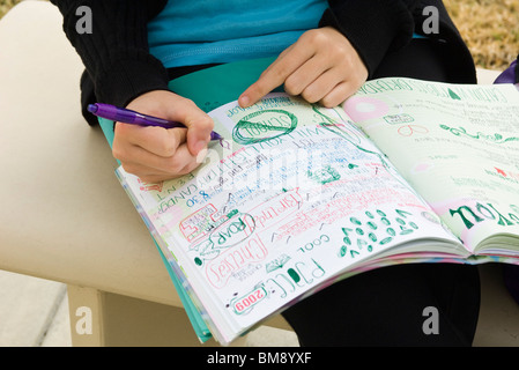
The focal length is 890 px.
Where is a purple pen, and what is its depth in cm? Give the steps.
Pixel: (135, 118)
Edge pixels: (88, 108), (222, 138)
Size in the image = sqrt((222 - 88)**2 + (138 - 108)**2) = 137 px
Real size ~ 13.5 cm
Distance from the camera = focal length * real size / size in the image = 890 * 13.5 / 137 = 87.7 cm
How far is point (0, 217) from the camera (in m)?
1.044
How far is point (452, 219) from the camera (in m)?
0.884
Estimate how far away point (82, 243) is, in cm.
102.2
